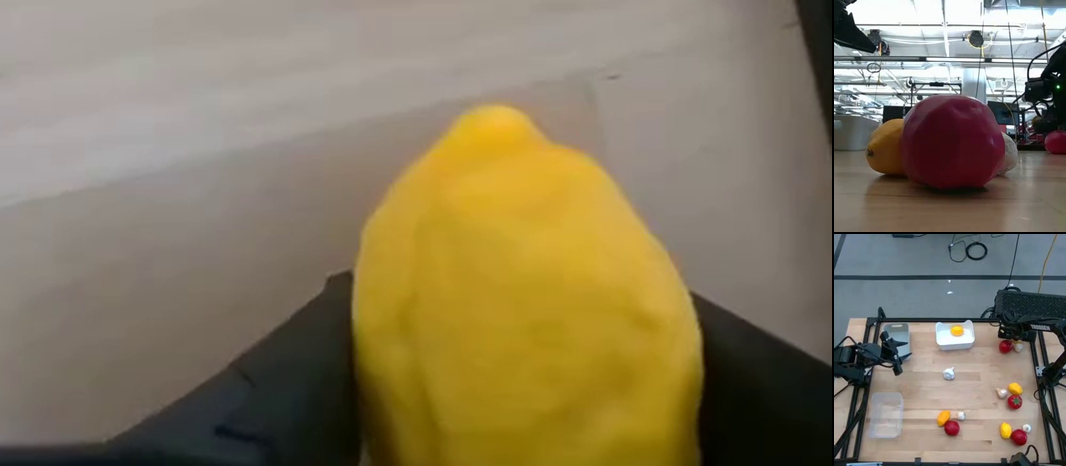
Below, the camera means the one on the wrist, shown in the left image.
Q1. i need the depth for the lemon located at <513, 253>
A1. 8.0 cm

Q2. Please report the distance between the lens and point <544, 104>.
A2. 12.4 cm

Q3. In this image, which is closer: point <201, 420> or point <246, 164>?
A3. point <201, 420>

Q4. Find the depth of point <0, 443>.
A4. 11.6 cm

Q5. What depth would a depth sensor at the camera report for point <448, 403>?
A5. 8.0 cm

Q6. From the camera's point of view, is point <737, 327> or point <768, 277> farther away?
A6. point <768, 277>

Q7. How far from the lemon located at <513, 253> is point <737, 327>?
A7. 3.3 cm

